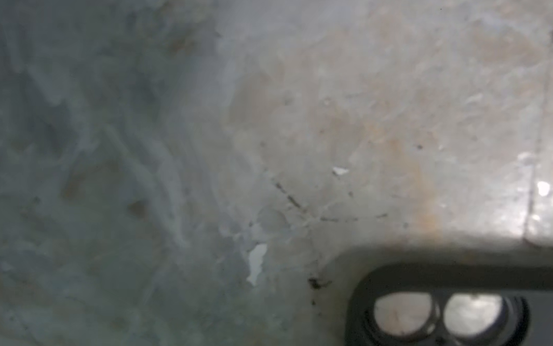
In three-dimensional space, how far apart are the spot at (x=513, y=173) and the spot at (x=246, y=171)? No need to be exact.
about 6cm
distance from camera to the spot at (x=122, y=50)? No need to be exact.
about 9cm
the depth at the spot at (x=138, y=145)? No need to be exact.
about 9cm
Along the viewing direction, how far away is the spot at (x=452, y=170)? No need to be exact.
about 8cm
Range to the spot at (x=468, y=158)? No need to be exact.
about 7cm
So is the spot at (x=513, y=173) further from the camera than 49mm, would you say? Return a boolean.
true
